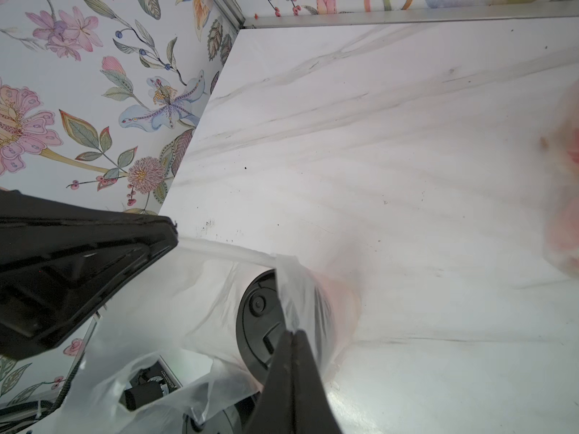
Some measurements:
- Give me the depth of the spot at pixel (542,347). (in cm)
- 24.9 cm.
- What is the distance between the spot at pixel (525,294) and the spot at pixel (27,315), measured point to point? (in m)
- 0.397 m.
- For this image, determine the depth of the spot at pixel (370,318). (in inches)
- 13.0 in.
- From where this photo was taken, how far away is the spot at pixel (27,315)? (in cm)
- 10.2 cm.
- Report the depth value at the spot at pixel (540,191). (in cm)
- 27.1 cm.
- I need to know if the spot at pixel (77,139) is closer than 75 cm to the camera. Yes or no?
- Yes.
